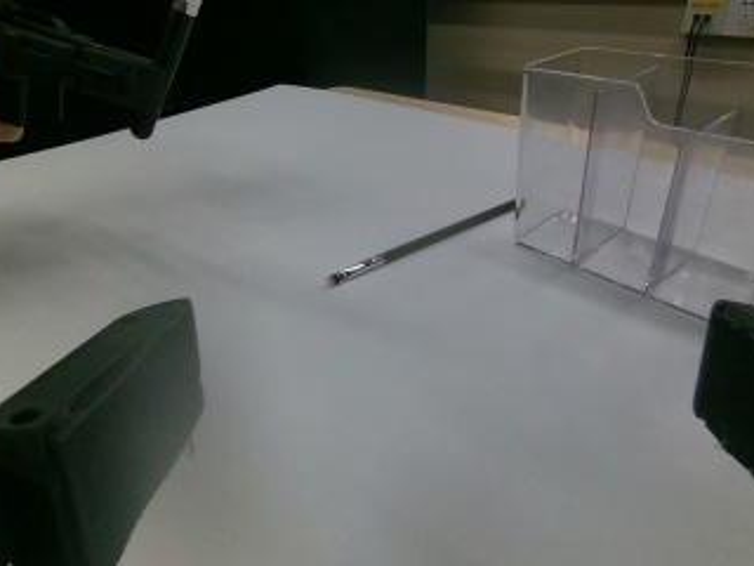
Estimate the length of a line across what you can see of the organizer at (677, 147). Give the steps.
Physical span ≈ 11.9 cm
Edge pixels: (673, 305), (695, 60)
Apparent span = sqrt((695 - 673)^2 + (305 - 60)^2) = 246 px
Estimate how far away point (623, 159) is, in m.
0.232
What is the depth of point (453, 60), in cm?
170.8
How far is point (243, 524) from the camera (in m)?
0.170
